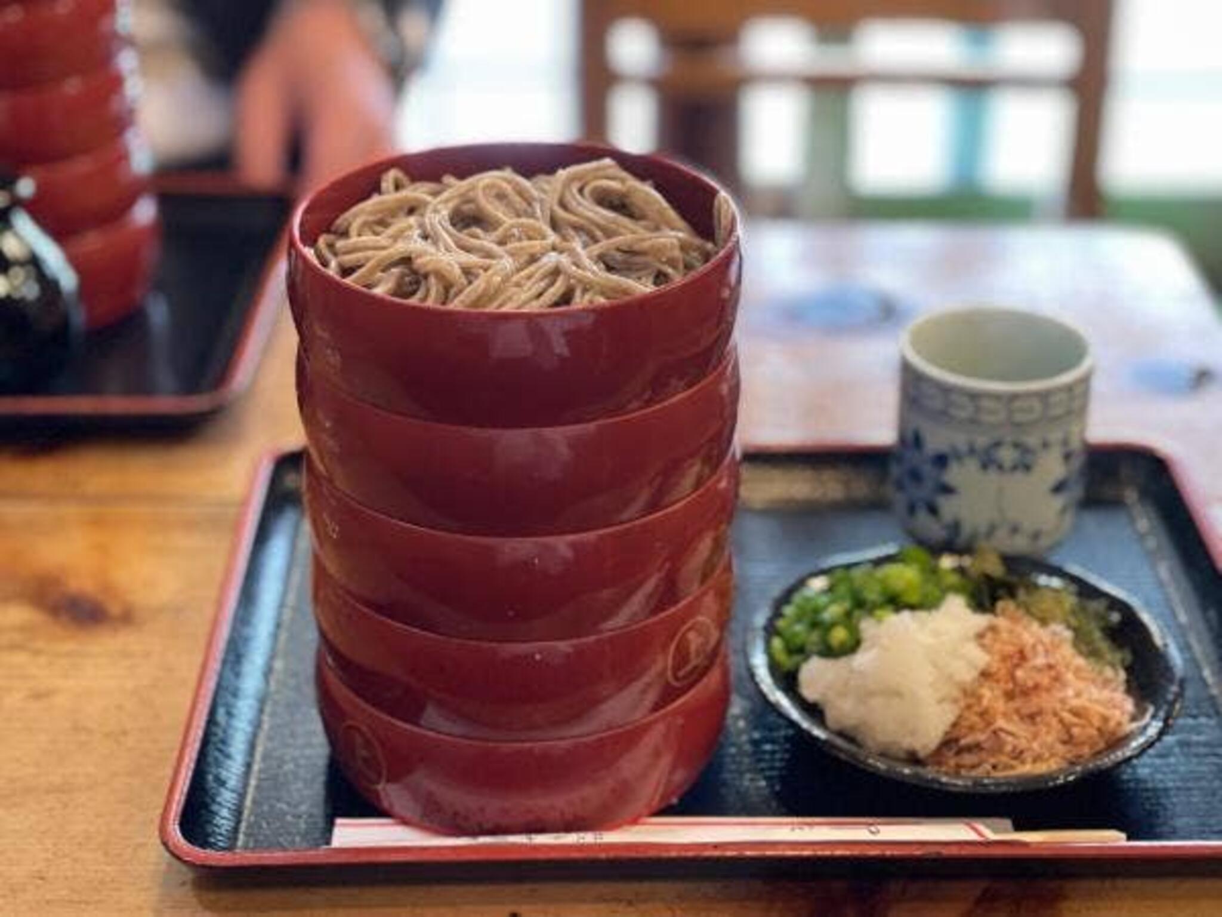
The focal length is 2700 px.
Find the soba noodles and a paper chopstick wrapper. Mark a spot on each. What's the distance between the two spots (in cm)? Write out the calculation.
Soba noodles: pixel (516, 240), depth ≈ 77.8 cm
Paper chopstick wrapper: pixel (722, 834), depth ≈ 80.2 cm
Gap in the image plane ≈ 18.4 cm
Depth gap = 80.2 - 77.8 = 2.4 cm
Straight-line distance = √(gap in the image plane² + depth gap²) = √(18.4² + 2.4²) = 18.6 cm
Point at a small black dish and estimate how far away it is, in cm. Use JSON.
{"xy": [1128, 633], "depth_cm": 86.0}
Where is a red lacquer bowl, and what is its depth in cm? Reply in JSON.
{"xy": [520, 341], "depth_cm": 72.6}
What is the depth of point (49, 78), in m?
1.06
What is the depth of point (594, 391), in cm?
74.0
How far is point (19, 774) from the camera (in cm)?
84.5
